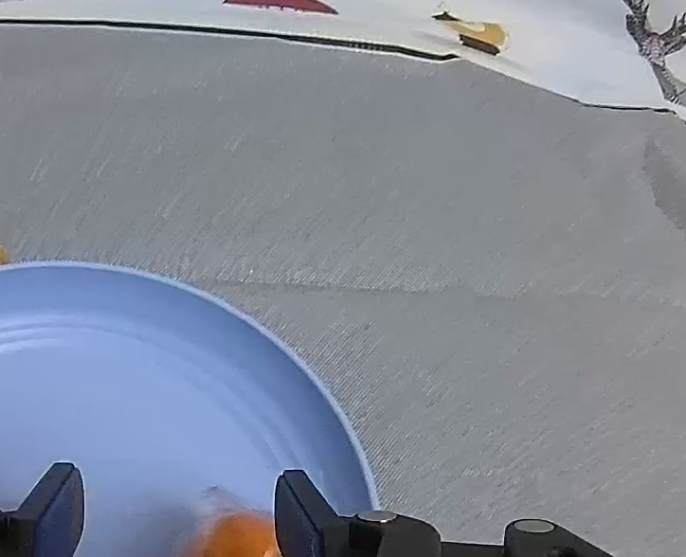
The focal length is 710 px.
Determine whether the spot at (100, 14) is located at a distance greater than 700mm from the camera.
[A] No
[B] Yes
[A]
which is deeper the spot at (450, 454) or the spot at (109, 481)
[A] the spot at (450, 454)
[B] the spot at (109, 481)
[A]
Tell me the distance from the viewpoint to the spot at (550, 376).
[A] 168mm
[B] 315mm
[B]
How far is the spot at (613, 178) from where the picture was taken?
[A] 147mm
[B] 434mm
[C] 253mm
[B]
